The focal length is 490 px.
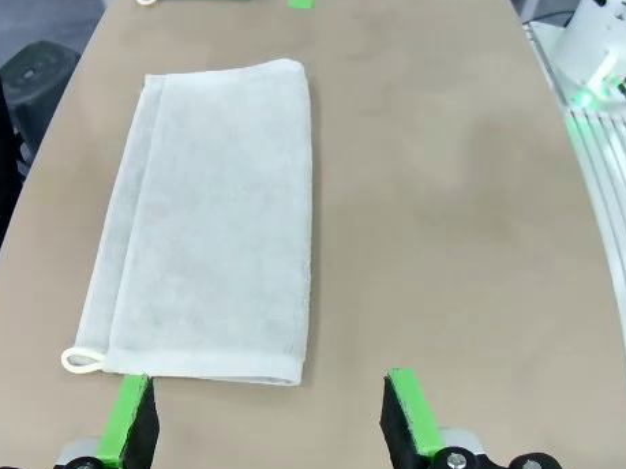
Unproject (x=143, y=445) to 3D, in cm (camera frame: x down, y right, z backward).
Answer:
(5.4, -4.3, -11.4)

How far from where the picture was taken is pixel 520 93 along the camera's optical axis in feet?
1.80

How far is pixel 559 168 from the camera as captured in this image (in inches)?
19.37

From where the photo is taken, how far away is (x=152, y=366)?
1.177 feet

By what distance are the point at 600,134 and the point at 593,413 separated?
0.54 metres

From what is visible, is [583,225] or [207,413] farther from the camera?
[583,225]

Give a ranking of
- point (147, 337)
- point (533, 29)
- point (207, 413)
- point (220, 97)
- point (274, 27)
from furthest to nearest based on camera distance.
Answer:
point (533, 29) > point (274, 27) > point (220, 97) > point (147, 337) > point (207, 413)

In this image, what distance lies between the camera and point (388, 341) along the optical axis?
0.38 m

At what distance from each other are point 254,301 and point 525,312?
234 mm

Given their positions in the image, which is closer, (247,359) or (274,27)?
(247,359)

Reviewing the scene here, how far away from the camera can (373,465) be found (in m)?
0.33

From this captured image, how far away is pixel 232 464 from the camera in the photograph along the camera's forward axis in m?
0.33

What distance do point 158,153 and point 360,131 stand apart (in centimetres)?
20.4

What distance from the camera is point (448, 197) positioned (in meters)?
0.46

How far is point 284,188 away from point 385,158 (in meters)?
0.11

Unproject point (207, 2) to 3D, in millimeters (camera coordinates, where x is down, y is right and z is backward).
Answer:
(-319, -137, -615)

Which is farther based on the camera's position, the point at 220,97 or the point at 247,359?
the point at 220,97

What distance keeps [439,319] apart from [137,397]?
31.6cm

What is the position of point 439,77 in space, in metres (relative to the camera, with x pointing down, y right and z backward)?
(-0.185, 0.151, -0.552)

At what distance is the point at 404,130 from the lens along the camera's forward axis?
19.78 inches

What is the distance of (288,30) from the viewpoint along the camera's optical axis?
582 millimetres

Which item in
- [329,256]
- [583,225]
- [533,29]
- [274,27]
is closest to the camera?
[329,256]

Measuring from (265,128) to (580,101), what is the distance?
1.903 feet
